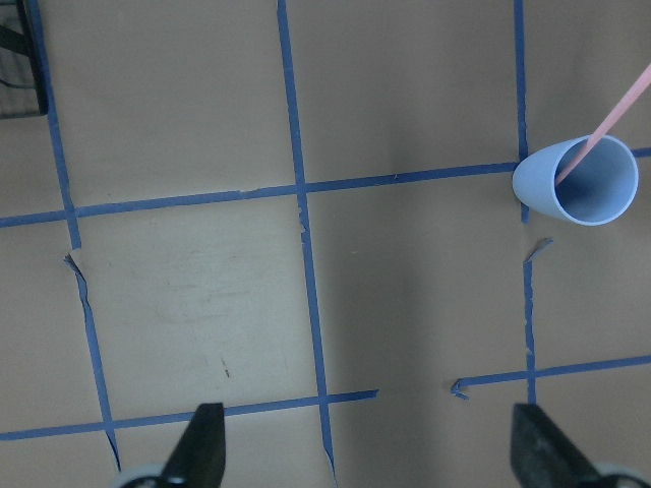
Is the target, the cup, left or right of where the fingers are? Easy: right.
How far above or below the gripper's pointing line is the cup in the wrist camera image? Move 7.4 cm up.
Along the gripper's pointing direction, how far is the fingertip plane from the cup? 30.9 cm forward.
